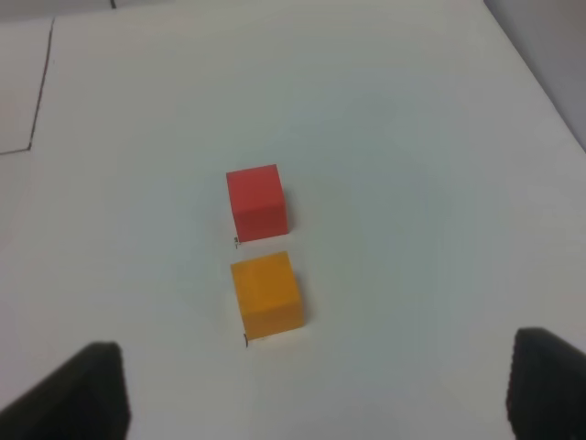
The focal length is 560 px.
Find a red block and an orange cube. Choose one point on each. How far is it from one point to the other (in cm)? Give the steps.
Red block: pixel (255, 190), depth: about 42.4 cm
Orange cube: pixel (267, 291), depth: about 37.3 cm
Difference across the image: about 7.1 cm
Depth difference = 42.4 - 37.3 = 5.1 cm
Straight-line distance = sqrt(difference across the image^2 + depth difference^2) = sqrt(7.1^2 + 5.1^2) = 8.7 cm
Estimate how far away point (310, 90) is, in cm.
57.4
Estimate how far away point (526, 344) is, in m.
0.112
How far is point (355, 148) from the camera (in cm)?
51.7
